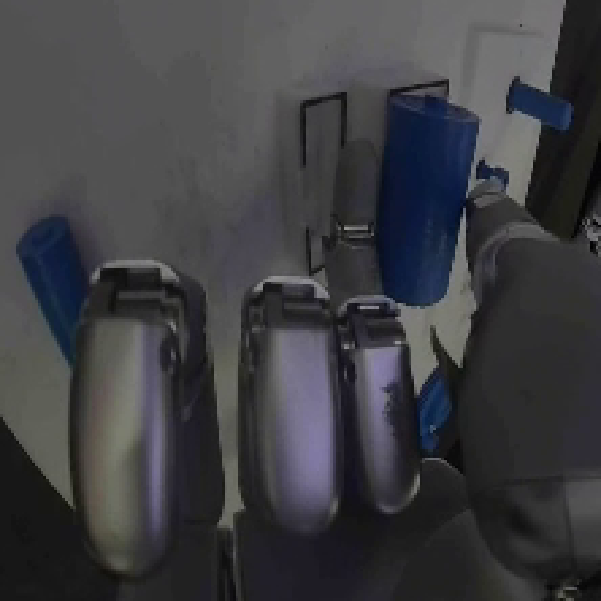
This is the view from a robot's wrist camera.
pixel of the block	[423, 193]
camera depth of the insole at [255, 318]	Not visible
